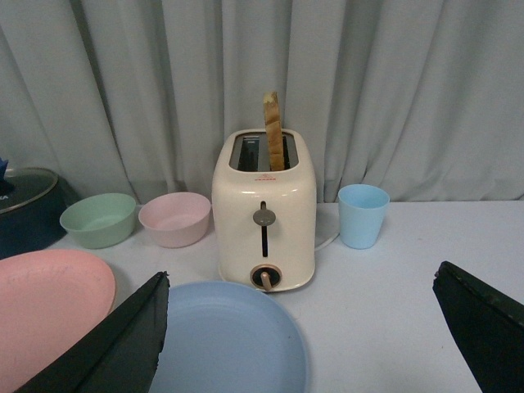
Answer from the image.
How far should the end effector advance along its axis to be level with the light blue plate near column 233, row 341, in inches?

About 6.4 inches

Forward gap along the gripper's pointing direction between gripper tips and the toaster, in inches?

About 8.9 inches

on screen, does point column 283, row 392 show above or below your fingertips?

Below

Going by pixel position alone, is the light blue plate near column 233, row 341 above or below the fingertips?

Below

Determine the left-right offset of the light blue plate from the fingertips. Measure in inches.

Left by 1.6 inches

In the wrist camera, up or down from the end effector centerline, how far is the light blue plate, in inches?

Down by 10.0 inches

